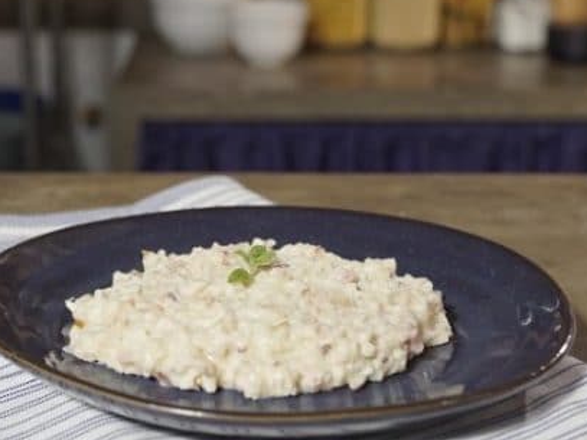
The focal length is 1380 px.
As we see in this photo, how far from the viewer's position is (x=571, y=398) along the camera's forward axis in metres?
0.76

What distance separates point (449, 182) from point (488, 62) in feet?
4.33

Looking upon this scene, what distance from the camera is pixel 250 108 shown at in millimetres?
2263

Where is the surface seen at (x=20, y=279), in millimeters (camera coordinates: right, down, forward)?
(-169, 37, 849)

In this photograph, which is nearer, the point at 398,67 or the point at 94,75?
the point at 398,67

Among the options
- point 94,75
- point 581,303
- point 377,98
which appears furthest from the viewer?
point 94,75

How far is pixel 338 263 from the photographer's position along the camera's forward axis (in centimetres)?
82

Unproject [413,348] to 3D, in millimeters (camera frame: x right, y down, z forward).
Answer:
(65, 70, 758)

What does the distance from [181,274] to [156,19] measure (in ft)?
6.16

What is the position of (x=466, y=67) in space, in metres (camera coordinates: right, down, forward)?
(0.31, -0.27, 2.48)

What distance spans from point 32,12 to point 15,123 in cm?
21

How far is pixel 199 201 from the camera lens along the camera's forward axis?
111 centimetres

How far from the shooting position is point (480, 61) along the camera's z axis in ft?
8.33

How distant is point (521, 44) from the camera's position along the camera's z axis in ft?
8.57

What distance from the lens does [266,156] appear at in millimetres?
2282

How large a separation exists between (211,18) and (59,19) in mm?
432

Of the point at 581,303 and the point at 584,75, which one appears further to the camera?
the point at 584,75

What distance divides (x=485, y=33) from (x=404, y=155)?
507 millimetres

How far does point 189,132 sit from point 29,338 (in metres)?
1.51

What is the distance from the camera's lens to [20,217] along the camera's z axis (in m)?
1.07

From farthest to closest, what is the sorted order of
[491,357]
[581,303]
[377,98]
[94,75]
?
[94,75], [377,98], [581,303], [491,357]

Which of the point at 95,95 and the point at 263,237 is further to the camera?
the point at 95,95

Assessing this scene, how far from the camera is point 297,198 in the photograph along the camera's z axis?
1.19 m
